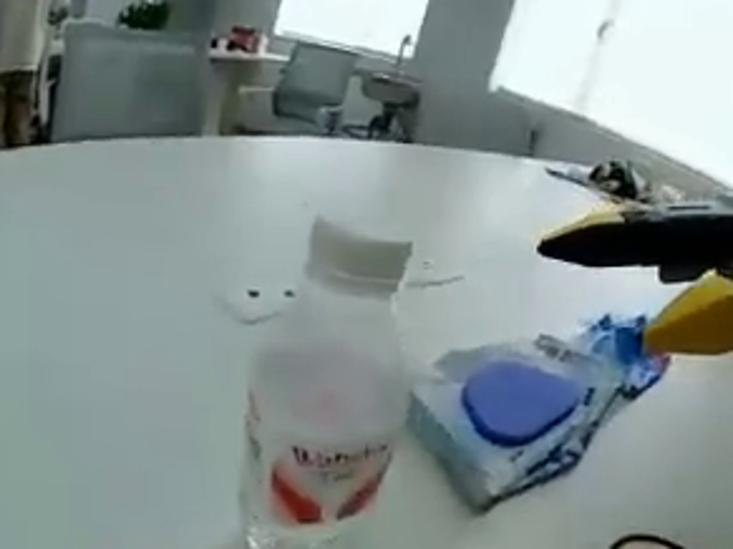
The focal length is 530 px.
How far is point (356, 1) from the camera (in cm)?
327.7
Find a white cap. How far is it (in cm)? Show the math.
Pixel: (346, 258)
Opposite edges: (310, 244), (405, 270)
Apparent span = sqrt((405 - 310)^2 + (270 - 244)^2) = 98 px
Real span ≈ 3.0 cm
Depth = focal length * real span / apparent span = 530 * 3.0 / 98 = 16.2 cm
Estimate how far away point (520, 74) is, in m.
2.675
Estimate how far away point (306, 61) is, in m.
2.769
